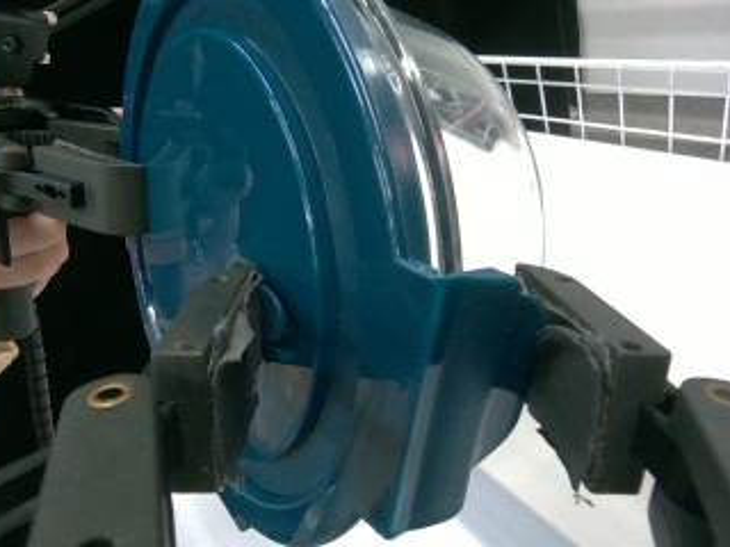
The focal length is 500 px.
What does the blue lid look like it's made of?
It looks like shiny plastic.
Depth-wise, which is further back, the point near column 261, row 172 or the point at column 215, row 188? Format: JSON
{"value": "point at column 215, row 188"}
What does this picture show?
A gripper's dark jaws are closing around the edge of a blue-lidded clear container held up on its side.
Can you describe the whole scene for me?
A round, clear container with a teal-blue lid is tipped on its side between the dark jaws of a gripper in the foreground. At the left, another dark gripper-like device touches the lid, and part of a person's hand is visible beside it. Behind the container are a bright white surface, a white wire rack and a dark background.
